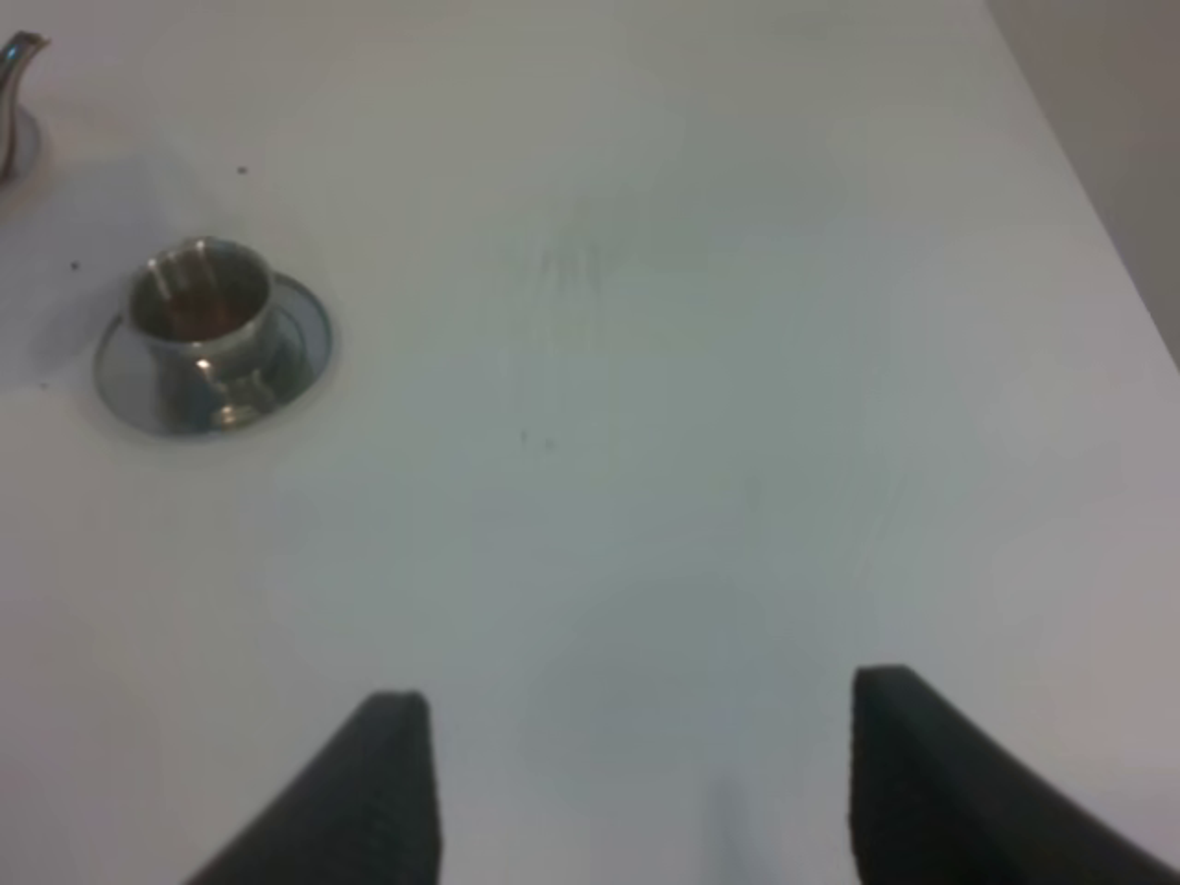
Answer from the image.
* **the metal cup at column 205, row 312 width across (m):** 0.048
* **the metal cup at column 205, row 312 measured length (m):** 0.073
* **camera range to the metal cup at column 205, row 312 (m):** 0.446
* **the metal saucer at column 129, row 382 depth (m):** 0.446
